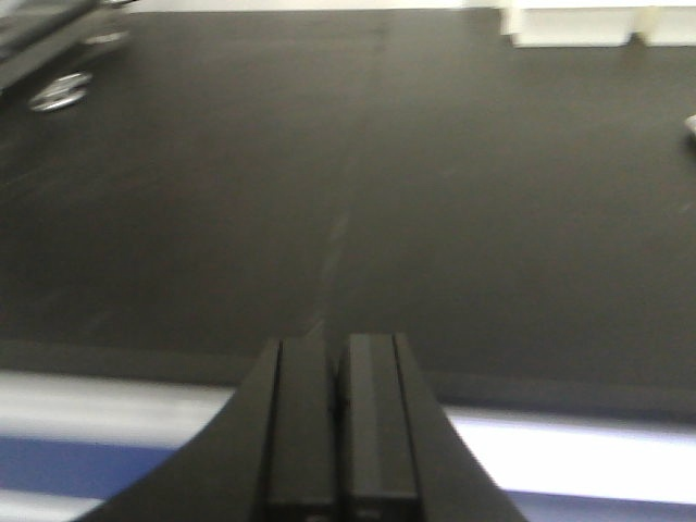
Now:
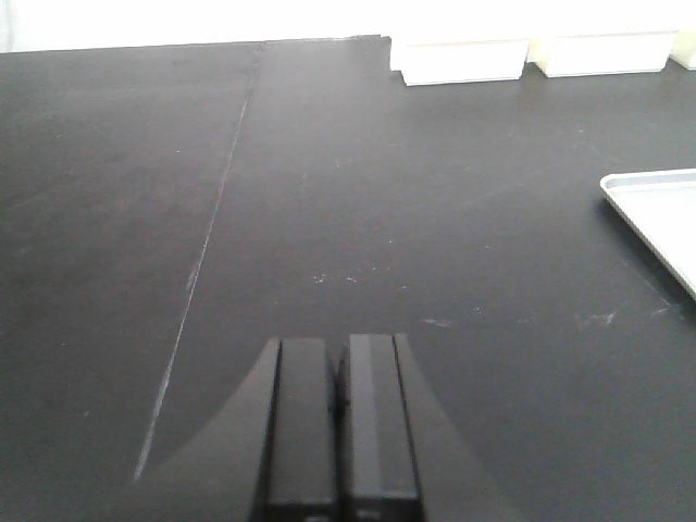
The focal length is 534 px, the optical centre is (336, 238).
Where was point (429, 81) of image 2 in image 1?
[536, 44]
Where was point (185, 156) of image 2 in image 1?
[333, 90]
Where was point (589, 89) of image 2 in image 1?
[688, 57]
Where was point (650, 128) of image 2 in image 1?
out of view
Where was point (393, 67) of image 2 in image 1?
[502, 33]
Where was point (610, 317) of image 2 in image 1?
[682, 209]
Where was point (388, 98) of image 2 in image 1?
[502, 56]
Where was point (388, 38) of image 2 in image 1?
[499, 10]
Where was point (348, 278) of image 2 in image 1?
[470, 173]
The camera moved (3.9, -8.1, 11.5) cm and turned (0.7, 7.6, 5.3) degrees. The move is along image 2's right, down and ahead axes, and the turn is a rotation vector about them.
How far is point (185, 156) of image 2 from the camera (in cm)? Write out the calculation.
Same point in image 1: (333, 90)
Lens distortion: small
With the camera's turn undone = (333, 90) rotated by (-0.7, -7.6, -5.3) degrees = (248, 100)
Disparity in x = 248 - 185 = 63 px
Pixels from centre = 248 - 336 = -88 px
Depth = (focal length · move right - pixels from centre · move ahead) / disparity = (534 · 3.9 - (-88) · 11.5) / 63 = (2082.6 - (-1012)) / 63 = 3094.6 / 63 = 49.1 cm
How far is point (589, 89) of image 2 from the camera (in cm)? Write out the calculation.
Same point in image 1: (688, 57)
Lens distortion: small
With the camera's turn undone = (688, 57) rotated by (-0.7, -7.6, -5.3) degrees = (577, 51)
Disparity in y = 51 - 89 = -38 px
Pixels from centre = 51 - 238 = -187 px
Depth = (focal length · move down - pixels from centre · move ahead) / disparity = (534 · (-8.1) - (-187) · 11.5) / (-38) = (-4325.4 - (-2150.5)) / (-38) = -2174.9 / (-38) = 57.2 cm
